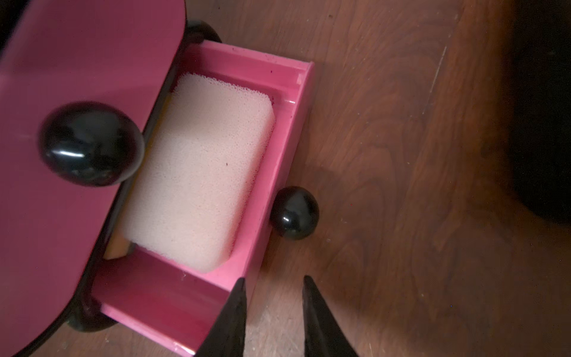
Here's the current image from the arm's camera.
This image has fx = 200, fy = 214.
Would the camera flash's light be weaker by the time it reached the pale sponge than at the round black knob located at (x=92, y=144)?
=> yes
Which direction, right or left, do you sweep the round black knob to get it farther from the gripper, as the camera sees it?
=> left
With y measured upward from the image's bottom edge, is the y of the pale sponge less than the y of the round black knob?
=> yes
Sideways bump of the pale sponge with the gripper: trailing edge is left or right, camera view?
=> right
